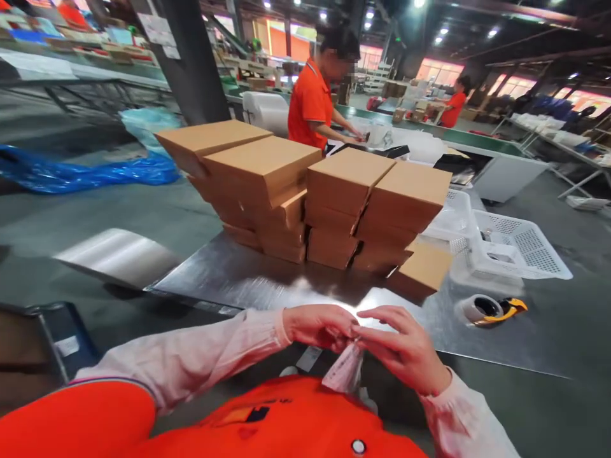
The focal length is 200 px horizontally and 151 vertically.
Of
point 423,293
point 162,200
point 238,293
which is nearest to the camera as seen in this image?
point 423,293

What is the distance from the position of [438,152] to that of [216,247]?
173.1cm

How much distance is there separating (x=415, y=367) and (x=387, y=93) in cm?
799.6

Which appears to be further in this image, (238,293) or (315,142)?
(315,142)

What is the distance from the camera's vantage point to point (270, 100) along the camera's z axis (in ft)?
5.700

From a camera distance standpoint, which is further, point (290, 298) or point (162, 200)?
point (162, 200)

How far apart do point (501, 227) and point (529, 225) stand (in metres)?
0.109

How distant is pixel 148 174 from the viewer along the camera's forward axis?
241.3cm

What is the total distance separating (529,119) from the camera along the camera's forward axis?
3360 mm

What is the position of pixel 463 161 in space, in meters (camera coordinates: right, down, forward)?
(0.820, -0.474, 0.906)

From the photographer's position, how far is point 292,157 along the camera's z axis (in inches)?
17.02

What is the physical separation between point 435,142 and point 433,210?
1.667 meters

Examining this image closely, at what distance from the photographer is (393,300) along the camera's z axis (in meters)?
0.601

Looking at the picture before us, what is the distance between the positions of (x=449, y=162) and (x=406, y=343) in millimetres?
1118

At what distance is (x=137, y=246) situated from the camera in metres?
1.302

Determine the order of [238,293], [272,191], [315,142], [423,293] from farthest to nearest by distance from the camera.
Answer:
[315,142] > [238,293] > [423,293] > [272,191]

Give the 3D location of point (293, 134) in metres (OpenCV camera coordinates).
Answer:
(-0.061, -0.776, 1.302)

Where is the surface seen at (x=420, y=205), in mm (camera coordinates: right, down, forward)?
(212, -60, 340)

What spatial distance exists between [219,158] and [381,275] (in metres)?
0.617

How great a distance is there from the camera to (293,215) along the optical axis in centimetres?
53.4

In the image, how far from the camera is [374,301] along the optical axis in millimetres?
607

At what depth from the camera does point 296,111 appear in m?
1.189
